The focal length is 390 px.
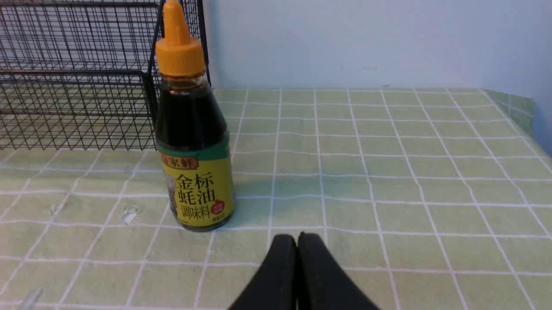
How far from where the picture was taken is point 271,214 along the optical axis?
1.191ft

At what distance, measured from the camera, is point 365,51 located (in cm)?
55.8

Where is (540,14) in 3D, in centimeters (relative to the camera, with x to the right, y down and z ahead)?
(34.6, -20.0, 52.9)

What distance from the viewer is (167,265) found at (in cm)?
31.7

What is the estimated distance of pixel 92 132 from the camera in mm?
471

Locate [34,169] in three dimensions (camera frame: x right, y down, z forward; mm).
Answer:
(-262, 8, 412)

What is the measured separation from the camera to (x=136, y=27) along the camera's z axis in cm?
53.8

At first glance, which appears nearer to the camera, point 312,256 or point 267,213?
point 312,256

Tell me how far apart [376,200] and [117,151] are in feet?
0.947

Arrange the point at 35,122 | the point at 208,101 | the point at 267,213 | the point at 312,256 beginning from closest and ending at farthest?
the point at 312,256 → the point at 208,101 → the point at 267,213 → the point at 35,122

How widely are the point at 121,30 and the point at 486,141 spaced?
496 mm

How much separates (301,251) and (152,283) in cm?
23.8

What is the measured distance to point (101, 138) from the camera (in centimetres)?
46.1

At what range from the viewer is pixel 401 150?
45.5 cm

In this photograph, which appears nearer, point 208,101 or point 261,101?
point 208,101

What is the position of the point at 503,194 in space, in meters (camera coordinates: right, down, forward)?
(0.219, 0.033, 0.392)

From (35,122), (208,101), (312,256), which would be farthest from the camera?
(35,122)

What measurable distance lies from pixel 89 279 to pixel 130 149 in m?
0.178

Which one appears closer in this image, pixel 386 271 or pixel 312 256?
pixel 312 256

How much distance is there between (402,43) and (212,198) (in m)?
0.378

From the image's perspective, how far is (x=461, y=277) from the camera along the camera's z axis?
1.013 ft

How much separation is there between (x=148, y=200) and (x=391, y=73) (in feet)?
1.286

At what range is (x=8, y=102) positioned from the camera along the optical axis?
0.514 meters
